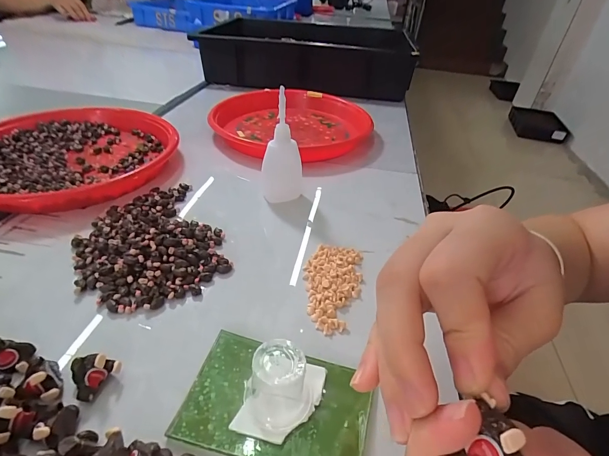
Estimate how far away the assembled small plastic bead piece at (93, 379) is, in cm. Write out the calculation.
Edges: (70, 368), (120, 368)
Actual span: about 2.9 cm
Span in the image = 120 - 70 = 50 px
Focal length: about 340 px
Distance from the camera = focal length * actual span / span in the image = 340 * 2.9 / 50 = 19.7 cm
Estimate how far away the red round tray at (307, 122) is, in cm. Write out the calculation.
Edges: (207, 117), (372, 132)
Actual span: about 25.6 cm
Span in the image = sqrt((372 - 207)^2 + (132 - 117)^2) = 166 px
Distance from the camera = focal length * actual span / span in the image = 340 * 25.6 / 166 = 52.4 cm
